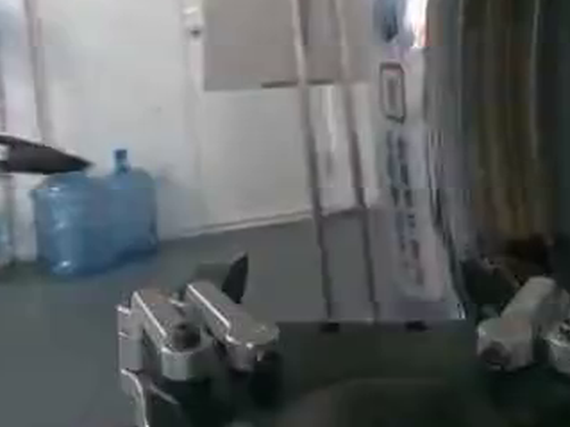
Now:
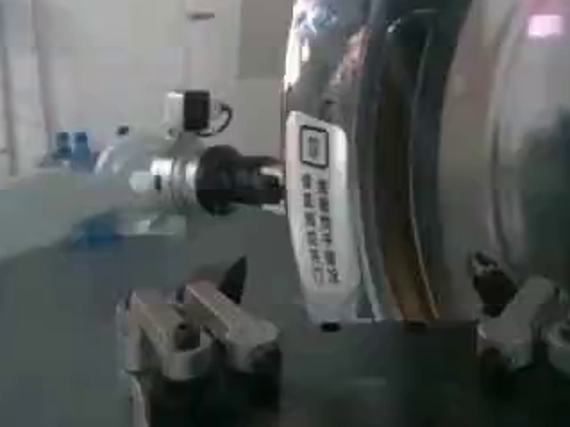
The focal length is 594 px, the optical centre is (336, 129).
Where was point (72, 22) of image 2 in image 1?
[69, 42]
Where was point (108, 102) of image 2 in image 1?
[108, 124]
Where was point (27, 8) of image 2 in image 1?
[22, 29]
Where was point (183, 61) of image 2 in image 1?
[184, 79]
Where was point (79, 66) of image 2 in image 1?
[77, 87]
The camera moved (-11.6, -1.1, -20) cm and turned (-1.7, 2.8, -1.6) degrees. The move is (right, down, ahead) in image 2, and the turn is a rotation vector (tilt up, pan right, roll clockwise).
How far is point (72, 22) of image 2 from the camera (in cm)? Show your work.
Match in image 1: (69, 42)
Lens distortion: small
With the camera's turn undone = (69, 42) rotated by (1.7, -2.8, 1.6) degrees = (35, 14)
Disparity in x = 35 - 72 = -37 px
Pixels from centre = 35 - 336 = -301 px
Depth = (focal length × move right - pixels from centre × move ahead) / disparity = (594 × (-11.6) - (-301) × (-20)) / (-37) = (-6890.4 - 6020) / (-37) = -12910.4 / (-37) = 348.9 cm
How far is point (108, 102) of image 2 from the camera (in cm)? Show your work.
Match in image 1: (108, 124)
Lens distortion: small
With the camera's turn undone = (108, 124) rotated by (1.7, -2.8, 1.6) degrees = (74, 99)
Disparity in x = 74 - 108 = -34 px
Pixels from centre = 74 - 336 = -262 px
Depth = (focal length × move right - pixels from centre × move ahead) / disparity = (594 × (-11.6) - (-262) × (-20)) / (-34) = (-6890.4 - 5240) / (-34) = -12130.4 / (-34) = 356.8 cm
